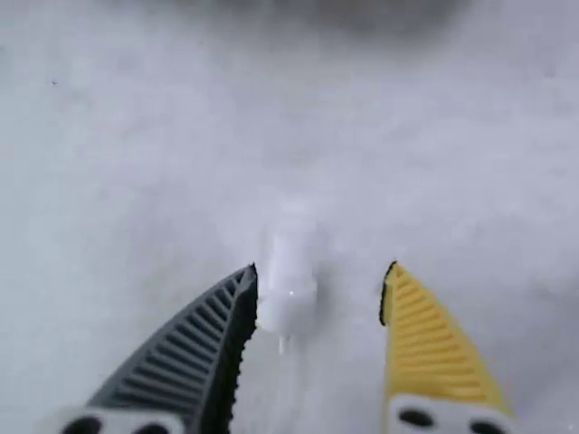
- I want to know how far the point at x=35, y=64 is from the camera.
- Approximately 0.15 metres.
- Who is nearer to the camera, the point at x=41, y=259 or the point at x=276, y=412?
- The point at x=41, y=259.
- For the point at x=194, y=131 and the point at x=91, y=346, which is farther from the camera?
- The point at x=91, y=346.
